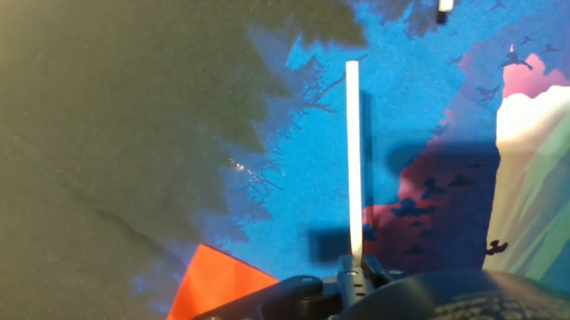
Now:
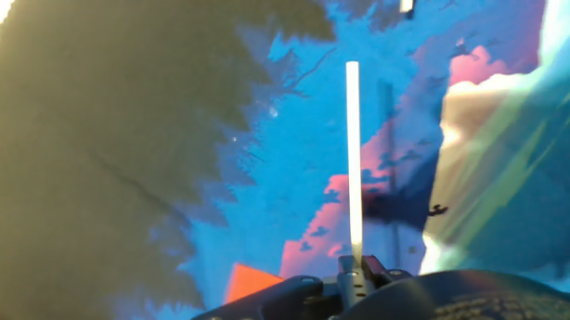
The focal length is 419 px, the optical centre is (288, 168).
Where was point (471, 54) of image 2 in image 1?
[523, 62]
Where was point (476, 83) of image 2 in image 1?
[532, 95]
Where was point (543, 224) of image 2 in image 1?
out of view
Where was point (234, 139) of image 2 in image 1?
[244, 163]
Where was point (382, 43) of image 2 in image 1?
[421, 48]
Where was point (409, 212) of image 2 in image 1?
[463, 251]
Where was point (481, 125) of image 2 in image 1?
[540, 145]
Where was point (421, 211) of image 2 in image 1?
[478, 248]
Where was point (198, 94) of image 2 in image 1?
[201, 109]
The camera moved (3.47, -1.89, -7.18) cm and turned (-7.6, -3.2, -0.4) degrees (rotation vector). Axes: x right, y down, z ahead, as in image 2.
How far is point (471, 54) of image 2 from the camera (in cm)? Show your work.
Same point in image 1: (523, 62)
Lens distortion: small
Without the rotation = (523, 62) rotated by (7.6, 3.2, 0.4) degrees = (567, -3)
Parallax in x = 567 - 471 = 96 px
Pixels from centre = 567 - 288 = 279 px
Depth = (focal length · move right - pixels from centre · move ahead) / parallax = (419 · 3.47 - 279 · (-7.18)) / 96 = (1453.93 - (-2003.22)) / 96 = 3457.15 / 96 = 36.0 cm
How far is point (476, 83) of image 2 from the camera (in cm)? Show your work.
Same point in image 1: (532, 95)
Lens distortion: small
Without the rotation = (532, 95) rotated by (7.6, 3.2, 0.4) degrees = (574, 34)
Parallax in x = 574 - 476 = 98 px
Pixels from centre = 574 - 288 = 286 px
Depth = (focal length · move right - pixels from centre · move ahead) / parallax = (419 · 3.47 - 286 · (-7.18)) / 98 = (1453.93 - (-2053.48)) / 98 = 3507.41 / 98 = 35.8 cm
